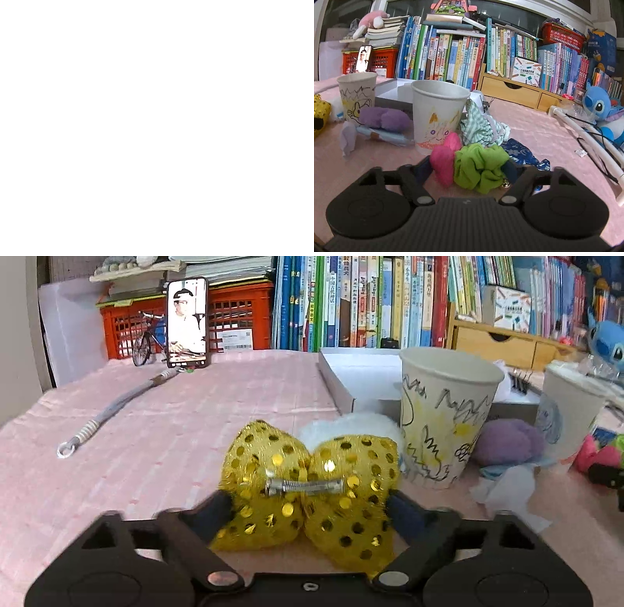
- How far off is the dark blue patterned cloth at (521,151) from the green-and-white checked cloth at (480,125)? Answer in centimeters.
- 6.5cm
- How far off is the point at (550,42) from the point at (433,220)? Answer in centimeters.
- 71.0cm
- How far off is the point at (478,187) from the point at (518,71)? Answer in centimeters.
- 50.0cm
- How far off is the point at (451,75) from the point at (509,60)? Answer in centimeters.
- 25.0cm
